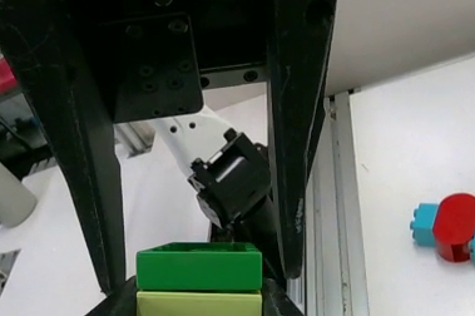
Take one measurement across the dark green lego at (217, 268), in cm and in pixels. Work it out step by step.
Physical size ≈ 3.2 cm
Edge pixels: (137, 268), (261, 268)
Size in the image = 261 − 137 = 124 px
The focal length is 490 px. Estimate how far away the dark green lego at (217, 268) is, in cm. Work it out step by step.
Depth = focal length × physical size ÷ size in the image = 490 × 3.2 ÷ 124 = 12.6 cm
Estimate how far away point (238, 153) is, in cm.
50.0
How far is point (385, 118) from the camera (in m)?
0.65
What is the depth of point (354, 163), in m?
0.63
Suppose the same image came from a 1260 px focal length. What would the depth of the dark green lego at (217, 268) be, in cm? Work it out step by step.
Depth = focal length × physical size ÷ size in the image = 1260 × 3.2 ÷ 124 = 32.5 cm
